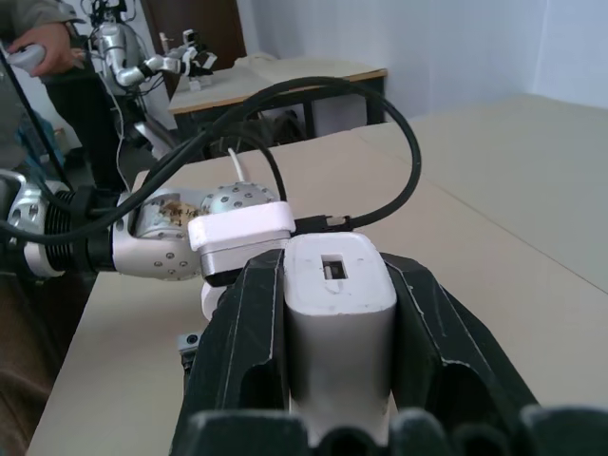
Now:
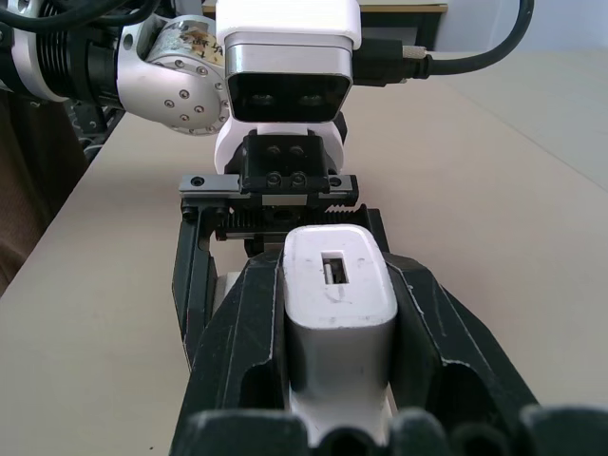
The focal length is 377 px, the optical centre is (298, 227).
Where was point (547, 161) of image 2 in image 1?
[492, 233]
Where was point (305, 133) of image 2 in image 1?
hidden
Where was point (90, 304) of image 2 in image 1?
out of view
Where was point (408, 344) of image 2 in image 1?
on the gripper
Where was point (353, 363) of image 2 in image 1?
on the gripper
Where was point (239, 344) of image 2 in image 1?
on the gripper
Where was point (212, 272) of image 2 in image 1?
hidden
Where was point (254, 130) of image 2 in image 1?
hidden
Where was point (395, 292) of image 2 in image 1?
on the gripper
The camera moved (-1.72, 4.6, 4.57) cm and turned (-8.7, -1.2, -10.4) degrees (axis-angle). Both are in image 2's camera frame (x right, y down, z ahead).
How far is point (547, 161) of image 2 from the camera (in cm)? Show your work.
Same point in image 1: (492, 233)
Lens distortion: small
Without the rotation = (492, 233) rotated by (8.7, 1.2, 10.4) degrees = (503, 212)
Parallax in y = 212 - 161 = 51 px
Pixels from centre = 212 - 227 = -15 px
Depth = (focal length * move down - pixels from centre * move ahead) / parallax = (377 * 4.6 - (-15) * 4.57) / 51 = (1734.2 - (-68.55)) / 51 = 1802.75 / 51 = 35.3 cm
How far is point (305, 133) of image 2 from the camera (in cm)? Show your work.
Same point in image 1: hidden, so can't triangulate
Depth ≈ 17.1 cm
